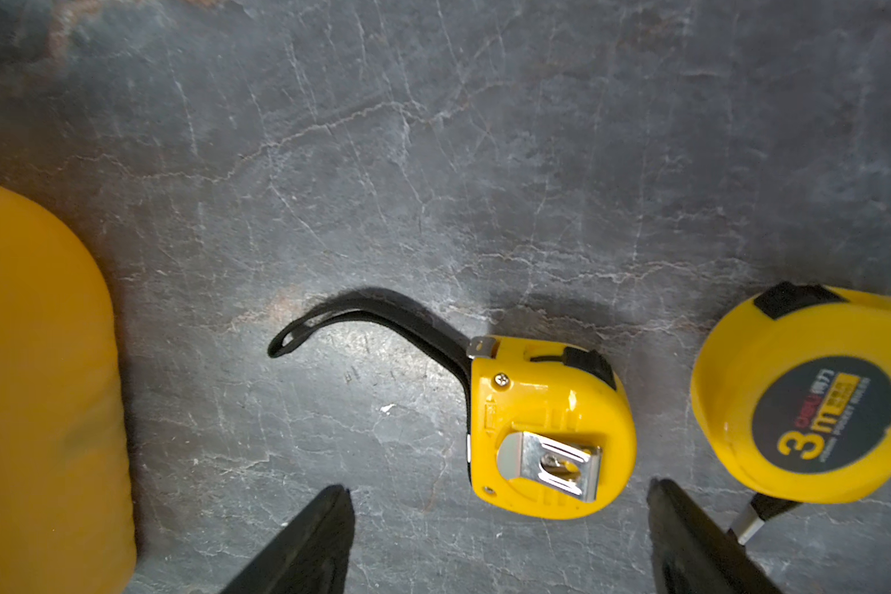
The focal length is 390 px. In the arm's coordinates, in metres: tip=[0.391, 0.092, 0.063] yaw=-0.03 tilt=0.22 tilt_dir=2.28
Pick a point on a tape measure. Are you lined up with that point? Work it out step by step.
Tape measure: pixel (826, 372)
Going straight down, the gripper lands at: (514, 435)
Offset right in the picture ~ 0.082 m
Offset up in the picture ~ 0.030 m
Picture right, in the arm's axes = (cos(yaw), sin(yaw)) = (cos(-0.03), sin(-0.03)) = (1.000, -0.030)
Picture up, in the arm's axes = (-sin(yaw), cos(yaw)) = (0.030, 1.000)
Move = offset right * picture right + offset up * picture up = 0.082 * (1.000, -0.030) + 0.030 * (0.030, 1.000) = (0.083, 0.028) m
New position = tip + move = (0.391, 0.092) + (0.083, 0.028) = (0.474, 0.120) m
Length of the move = sqrt(0.083**2 + 0.028**2) = 0.088 m
Lined up (within 0.02 m)? 0.088 >= 0.02, so no
